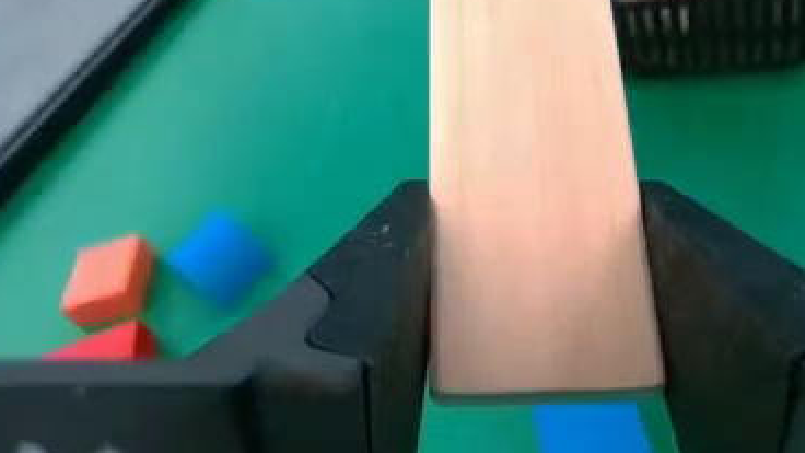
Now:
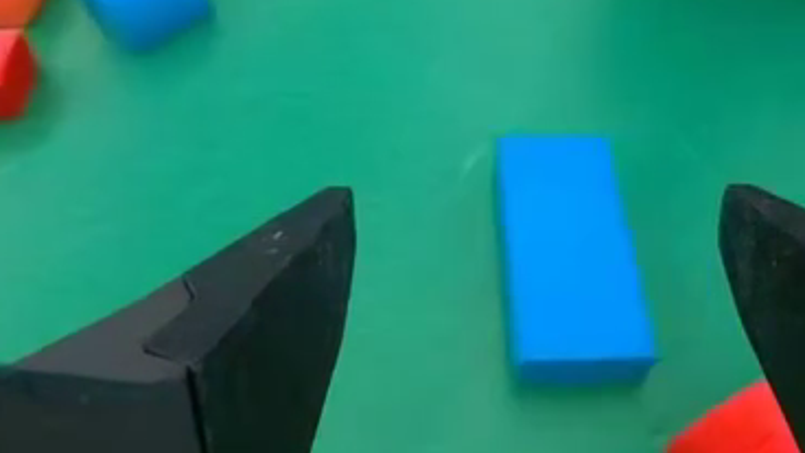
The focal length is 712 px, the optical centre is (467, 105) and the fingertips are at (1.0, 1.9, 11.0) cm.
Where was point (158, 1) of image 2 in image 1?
[231, 266]
